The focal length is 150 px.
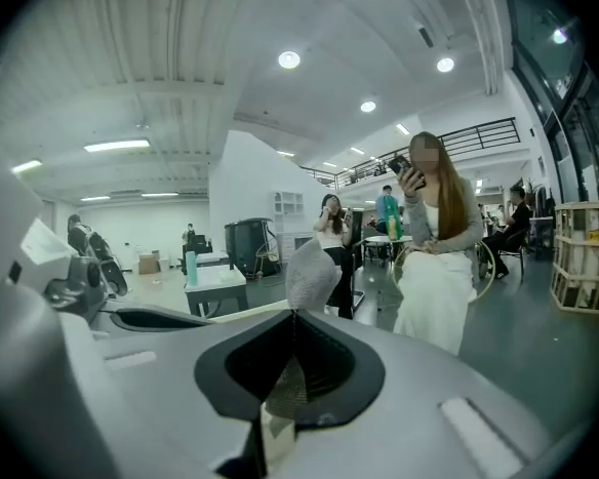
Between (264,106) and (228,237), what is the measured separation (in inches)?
185.50

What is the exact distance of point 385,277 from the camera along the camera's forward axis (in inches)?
85.74

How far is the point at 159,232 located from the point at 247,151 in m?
3.730

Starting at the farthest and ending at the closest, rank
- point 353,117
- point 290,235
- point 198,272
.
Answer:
point 353,117 → point 290,235 → point 198,272

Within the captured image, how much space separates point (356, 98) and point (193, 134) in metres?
4.803

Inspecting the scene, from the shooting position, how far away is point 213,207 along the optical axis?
2.715 meters

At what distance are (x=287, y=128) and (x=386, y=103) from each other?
3.763m

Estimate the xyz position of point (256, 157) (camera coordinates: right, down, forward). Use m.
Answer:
(-1.110, -2.146, 3.671)

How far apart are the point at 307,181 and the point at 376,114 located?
11.452ft

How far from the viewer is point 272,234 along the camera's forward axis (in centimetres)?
287.8

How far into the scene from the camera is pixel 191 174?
3.655 metres

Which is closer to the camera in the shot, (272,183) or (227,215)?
(227,215)

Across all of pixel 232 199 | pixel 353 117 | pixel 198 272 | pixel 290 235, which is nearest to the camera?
pixel 198 272

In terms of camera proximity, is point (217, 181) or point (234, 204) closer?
point (217, 181)

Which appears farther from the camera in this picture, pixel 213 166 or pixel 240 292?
pixel 213 166

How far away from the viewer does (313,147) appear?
610.3 centimetres

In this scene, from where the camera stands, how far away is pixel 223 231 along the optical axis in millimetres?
2803

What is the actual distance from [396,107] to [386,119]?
0.612 m

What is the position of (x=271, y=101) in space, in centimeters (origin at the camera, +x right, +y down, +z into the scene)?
(-90.7, -453.0, 397.7)

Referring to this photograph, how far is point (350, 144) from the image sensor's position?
18.147 ft

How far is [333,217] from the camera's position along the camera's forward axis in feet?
5.112

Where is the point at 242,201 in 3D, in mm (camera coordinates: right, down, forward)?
(-1304, -868, 3359)

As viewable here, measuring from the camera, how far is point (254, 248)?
2.576 metres
